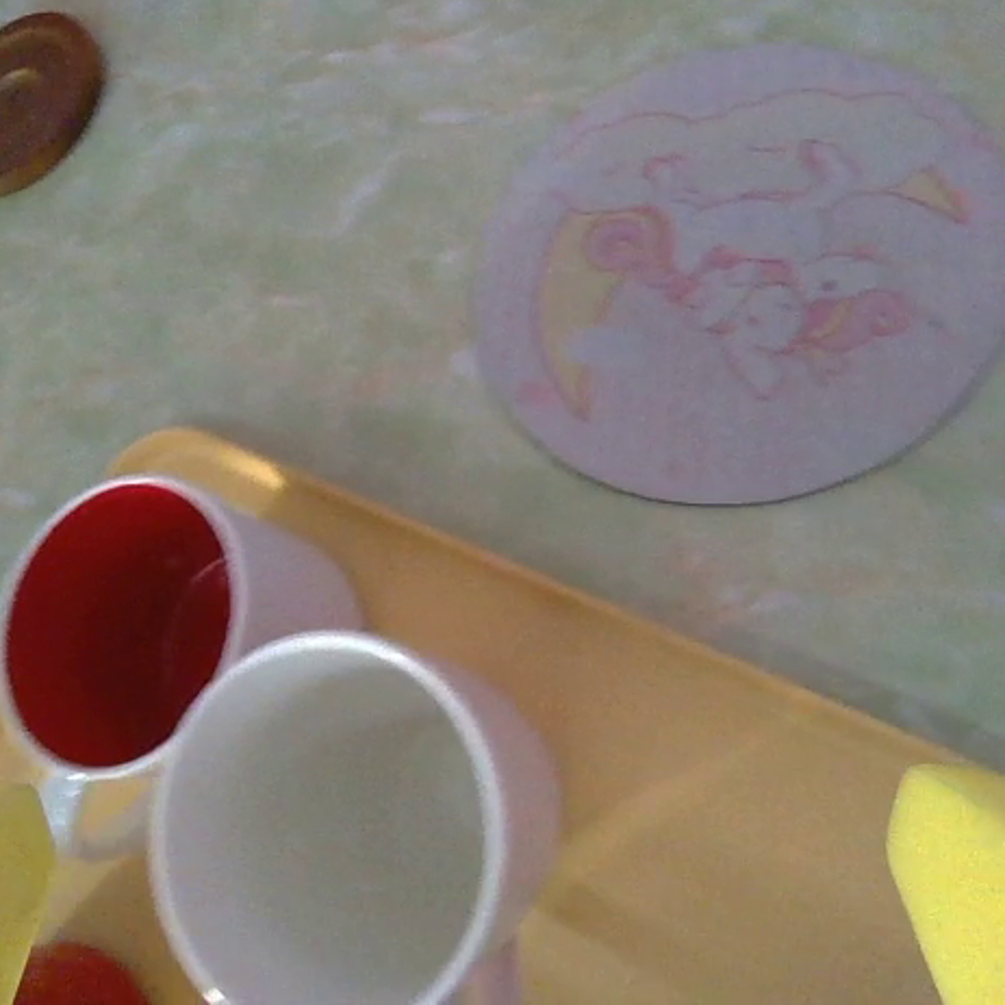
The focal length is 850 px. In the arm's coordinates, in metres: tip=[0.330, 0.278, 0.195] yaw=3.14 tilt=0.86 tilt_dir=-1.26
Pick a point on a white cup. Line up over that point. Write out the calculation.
White cup: at (322, 832)
Going straight down, the gripper lands at: (672, 811)
Gap right in the image ≈ -0.088 m
Gap up in the image ≈ -0.003 m
Image right, in the arm's axes = (cos(yaw), sin(yaw)) = (cos(3.14), sin(3.14)) = (-1.000, 0.002)
Image up, in the arm's axes = (-sin(yaw), cos(yaw)) = (-0.002, -1.000)
Move = gap right × image right + gap up × image up = -0.088 × (-1.000, 0.002) + (-0.003) × (-0.002, -1.000) = (0.088, 0.003) m
Goal = tip + move = (0.330, 0.278) + (0.088, 0.003) = (0.418, 0.281) m
Distance to move = √(0.088² + 0.003²) = 0.088 m
Lined up before the move (within 0.02 m)? 0.088 ≥ 0.02, so no
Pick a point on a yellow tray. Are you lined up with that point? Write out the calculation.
Yellow tray: at (708, 723)
Going straight down, the gripper lands at: (672, 811)
Gap right in the image ≈ 0.014 m
Gap up in the image ≈ 0.024 m
Image right, in the arm's axes = (cos(yaw), sin(yaw)) = (cos(3.14), sin(3.14)) = (-1.000, 0.002)
Image up, in the arm's axes = (-sin(yaw), cos(yaw)) = (-0.002, -1.000)
Move = gap right × image right + gap up × image up = 0.014 × (-1.000, 0.002) + 0.024 × (-0.002, -1.000) = (-0.014, -0.024) m
Goal = tip + move = (0.330, 0.278) + (-0.014, -0.024) = (0.316, 0.254) m
Distance to move = √((-0.014)² + (-0.024)²) = 0.028 m
Lined up (within 0.02 m)? 0.028 ≥ 0.02, so no
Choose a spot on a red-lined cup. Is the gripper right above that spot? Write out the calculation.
Red-lined cup: at (111, 615)
Going straight down, the gripper lands at: (672, 811)
Gap right in the image ≈ -0.170 m
Gap up in the image ≈ 0.065 m
Image right, in the arm's axes = (cos(yaw), sin(yaw)) = (cos(3.14), sin(3.14)) = (-1.000, 0.002)
Image up, in the arm's axes = (-sin(yaw), cos(yaw)) = (-0.002, -1.000)
Move = gap right × image right + gap up × image up = -0.170 × (-1.000, 0.002) + 0.065 × (-0.002, -1.000) = (0.170, -0.065) m
Goal = tip + move = (0.330, 0.278) + (0.170, -0.065) = (0.500, 0.213) m
Distance to move = √(0.170² + (-0.065)²) = 0.182 m
Lined up (within 0.02 m)? 0.182 ≥ 0.02, so no
